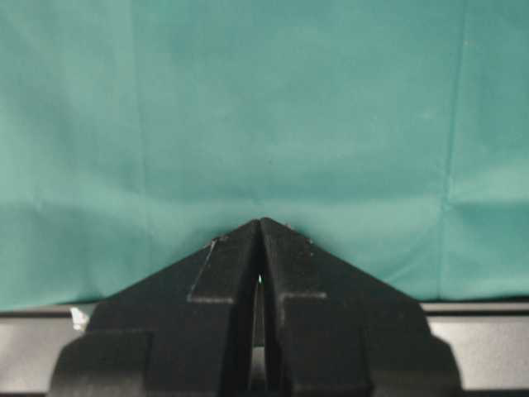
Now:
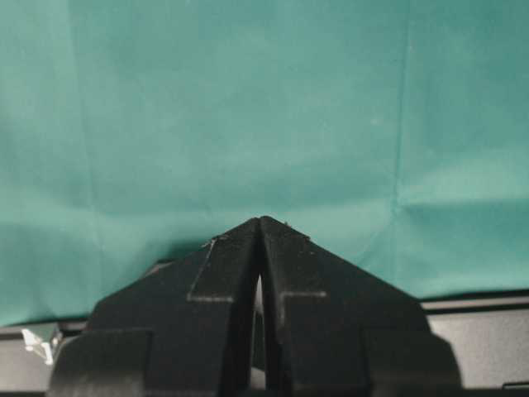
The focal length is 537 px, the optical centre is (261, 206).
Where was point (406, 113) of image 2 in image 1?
[459, 109]
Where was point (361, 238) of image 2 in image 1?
[408, 235]
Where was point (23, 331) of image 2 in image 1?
[72, 310]
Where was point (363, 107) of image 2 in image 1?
[415, 101]
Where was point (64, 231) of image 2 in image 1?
[116, 216]
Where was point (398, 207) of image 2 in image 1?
[448, 204]
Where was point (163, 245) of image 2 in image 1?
[210, 233]
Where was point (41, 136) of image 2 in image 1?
[98, 123]
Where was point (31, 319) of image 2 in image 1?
[80, 298]
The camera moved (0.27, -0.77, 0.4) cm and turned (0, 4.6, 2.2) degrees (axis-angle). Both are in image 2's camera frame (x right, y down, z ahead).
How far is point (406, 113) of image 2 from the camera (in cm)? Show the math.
In image 1: (459, 109)
Lens distortion: small
With the camera's turn undone = (459, 109) rotated by (0, -4.6, -2.2) degrees = (408, 105)
Parallax in y = 105 - 113 = -8 px, too small to triangulate
Estimated depth: about 44.0 cm
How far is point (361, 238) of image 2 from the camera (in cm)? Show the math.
In image 1: (408, 235)
Lens distortion: small
With the camera's turn undone = (408, 235) rotated by (0, -4.6, -2.2) degrees = (364, 230)
Parallax in y = 230 - 238 = -8 px, too small to triangulate
Estimated depth: about 48.2 cm
